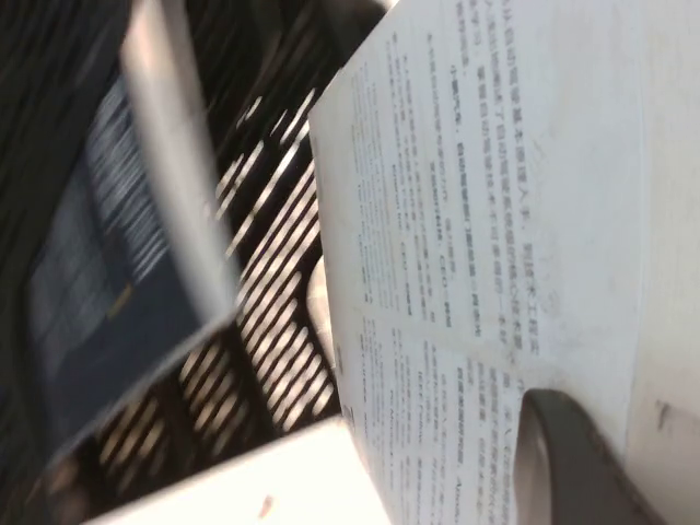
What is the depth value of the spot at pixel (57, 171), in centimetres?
30.5 centimetres
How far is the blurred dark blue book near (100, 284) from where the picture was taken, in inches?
11.4 inches
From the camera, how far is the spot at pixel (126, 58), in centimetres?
26.5 centimetres
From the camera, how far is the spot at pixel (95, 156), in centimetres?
28.4 centimetres
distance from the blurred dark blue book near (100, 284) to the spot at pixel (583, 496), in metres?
0.252 metres
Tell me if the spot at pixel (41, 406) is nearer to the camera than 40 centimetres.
Yes
